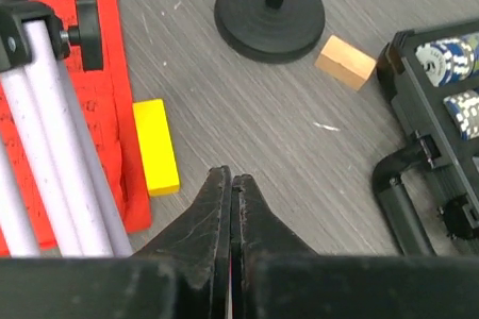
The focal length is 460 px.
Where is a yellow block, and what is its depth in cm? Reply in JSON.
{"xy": [154, 146], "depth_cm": 36.7}
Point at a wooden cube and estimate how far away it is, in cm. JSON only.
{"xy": [346, 62], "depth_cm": 42.5}
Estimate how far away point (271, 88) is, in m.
0.430
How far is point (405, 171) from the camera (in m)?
0.386
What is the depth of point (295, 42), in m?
0.435
